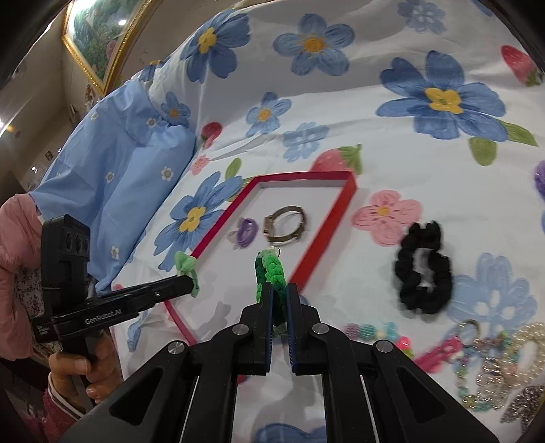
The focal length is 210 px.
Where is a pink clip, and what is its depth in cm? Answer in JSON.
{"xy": [430, 362], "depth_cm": 10.3}
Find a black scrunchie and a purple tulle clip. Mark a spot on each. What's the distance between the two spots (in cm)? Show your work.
Black scrunchie: at (413, 295), depth ≈ 13.4 cm
Purple tulle clip: at (247, 231), depth ≈ 32.9 cm
Gap across the image ≈ 16.2 cm
Depth gap = 32.9 - 13.4 = 19.5 cm
Total distance = √(gap across the image² + depth gap²) = √(16.2² + 19.5²) = 25.4 cm
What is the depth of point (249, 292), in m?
0.254
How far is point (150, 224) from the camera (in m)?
0.588
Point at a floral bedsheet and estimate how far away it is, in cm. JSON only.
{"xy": [421, 97], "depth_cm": 26.8}
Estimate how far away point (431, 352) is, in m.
0.109
